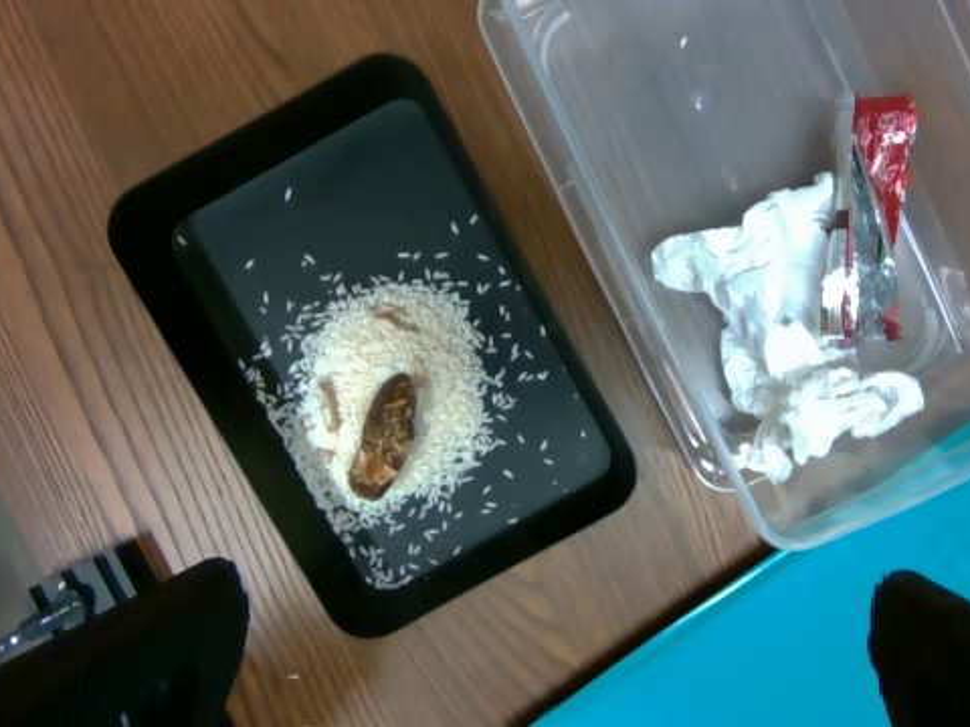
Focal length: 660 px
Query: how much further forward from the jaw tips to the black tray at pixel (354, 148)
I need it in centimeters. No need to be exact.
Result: roughly 31 cm
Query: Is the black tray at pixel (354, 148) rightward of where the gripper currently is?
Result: no
